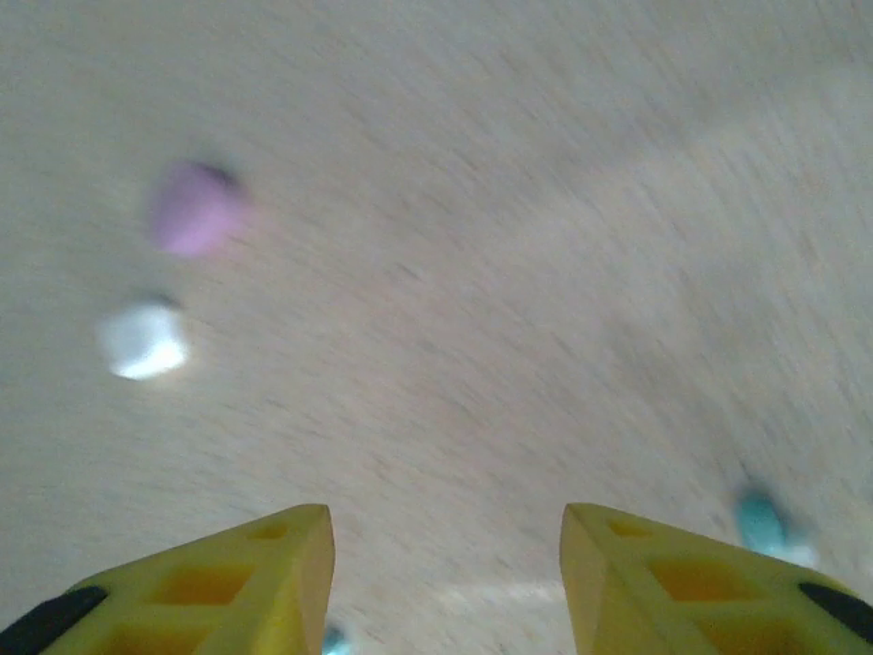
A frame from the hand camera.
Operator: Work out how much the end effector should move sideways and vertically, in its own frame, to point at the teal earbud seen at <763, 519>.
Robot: right by 11.6 cm, down by 7.3 cm
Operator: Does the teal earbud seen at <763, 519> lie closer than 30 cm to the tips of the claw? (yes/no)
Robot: yes
